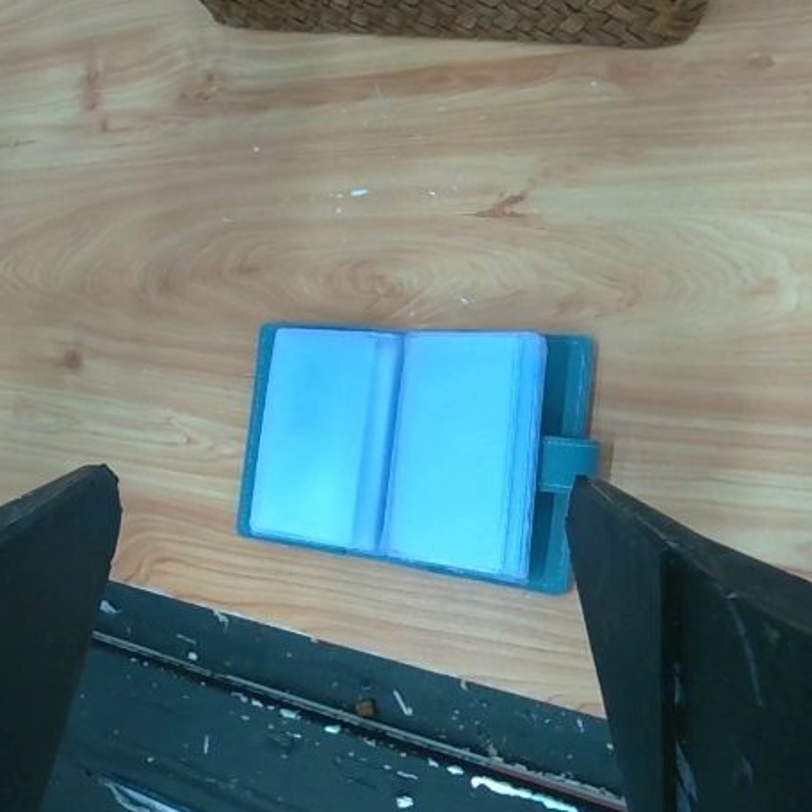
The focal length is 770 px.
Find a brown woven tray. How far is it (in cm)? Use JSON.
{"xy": [625, 9], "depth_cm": 30.3}
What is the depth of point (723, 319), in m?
0.291
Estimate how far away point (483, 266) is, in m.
0.337
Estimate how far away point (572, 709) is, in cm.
29.8
